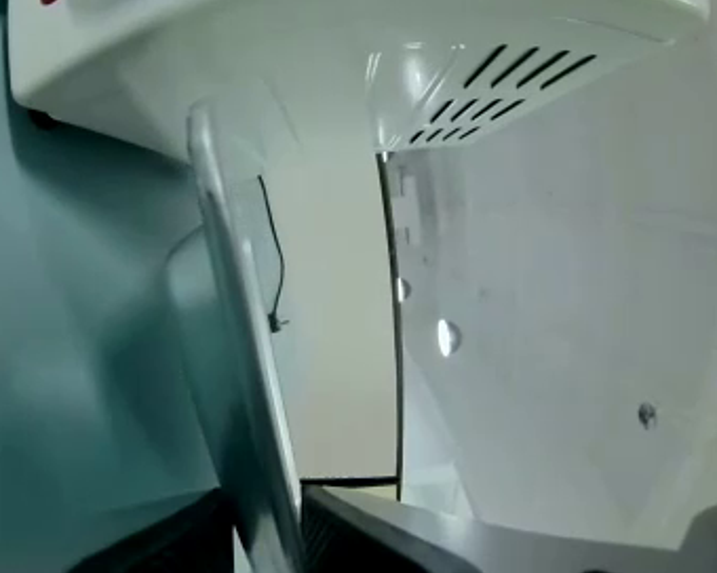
Pixel 201,53 closer than pixel 467,64?
A) Yes
B) No
-> A
how far away is pixel 150,266 from the camera in this shot
A) 172 millimetres
B) 98 millimetres
-> A
How much is the distance from pixel 467,64 to pixel 532,306?
A) 4582 millimetres
B) 2503 millimetres
-> A
Is distance camera to pixel 532,306 smaller than 2000 millimetres?
A) No
B) Yes
-> A
What is the distance between the camera and pixel 473,477?
A) 3427 millimetres
B) 1803 millimetres
-> A
Are the camera and pixel 292,251 separated by more than 910 millimetres?
A) Yes
B) No
-> B
Pixel 483,331 to pixel 473,477, how far?
A) 1159 millimetres
B) 2314 millimetres
-> B
Give an estimate of the distance between pixel 201,53 and pixel 292,251.
A) 636 millimetres
B) 338 millimetres
-> A
